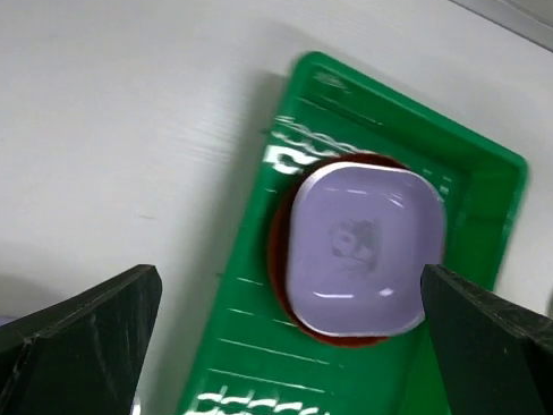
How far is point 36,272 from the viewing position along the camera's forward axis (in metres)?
0.338

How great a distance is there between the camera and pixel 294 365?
1.305 feet

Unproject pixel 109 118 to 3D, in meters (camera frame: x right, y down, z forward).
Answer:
(-0.127, -0.068, 0.349)

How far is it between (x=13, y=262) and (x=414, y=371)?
0.361 meters

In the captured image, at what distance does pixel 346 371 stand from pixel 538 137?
0.333 m

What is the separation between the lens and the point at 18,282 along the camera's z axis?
1.098 ft

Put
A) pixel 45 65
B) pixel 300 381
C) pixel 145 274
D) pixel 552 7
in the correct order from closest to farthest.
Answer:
pixel 145 274
pixel 45 65
pixel 300 381
pixel 552 7

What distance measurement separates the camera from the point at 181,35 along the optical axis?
36.3 centimetres

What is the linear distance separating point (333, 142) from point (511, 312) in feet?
1.039

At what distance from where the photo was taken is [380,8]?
16.34 inches

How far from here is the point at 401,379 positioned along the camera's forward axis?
0.429m

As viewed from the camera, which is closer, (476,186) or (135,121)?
(135,121)

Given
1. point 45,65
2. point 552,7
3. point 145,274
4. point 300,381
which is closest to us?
point 145,274

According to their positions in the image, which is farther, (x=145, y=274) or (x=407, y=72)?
(x=407, y=72)

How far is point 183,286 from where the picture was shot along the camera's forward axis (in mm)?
369

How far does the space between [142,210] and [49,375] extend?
0.278 metres

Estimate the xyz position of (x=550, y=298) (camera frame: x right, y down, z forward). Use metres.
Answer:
(0.321, 0.107, 0.493)

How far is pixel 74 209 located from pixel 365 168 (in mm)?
230

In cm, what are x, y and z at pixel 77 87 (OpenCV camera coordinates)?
(-14.8, -8.9, 34.2)

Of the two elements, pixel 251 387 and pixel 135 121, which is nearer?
pixel 135 121

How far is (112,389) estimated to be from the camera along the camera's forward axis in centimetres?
11.6

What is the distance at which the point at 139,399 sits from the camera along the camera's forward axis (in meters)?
0.361

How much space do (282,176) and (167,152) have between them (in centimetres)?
9.7
